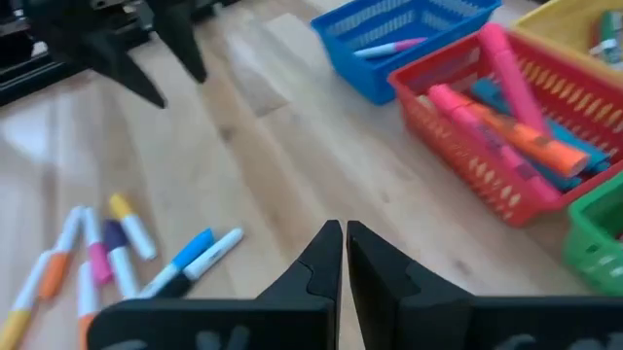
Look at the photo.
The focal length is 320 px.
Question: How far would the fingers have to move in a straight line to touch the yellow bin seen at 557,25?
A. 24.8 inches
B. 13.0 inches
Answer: B

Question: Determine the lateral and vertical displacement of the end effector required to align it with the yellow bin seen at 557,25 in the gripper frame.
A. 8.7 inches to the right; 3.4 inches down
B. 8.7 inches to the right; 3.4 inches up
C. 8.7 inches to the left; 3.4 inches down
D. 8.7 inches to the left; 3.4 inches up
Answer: B

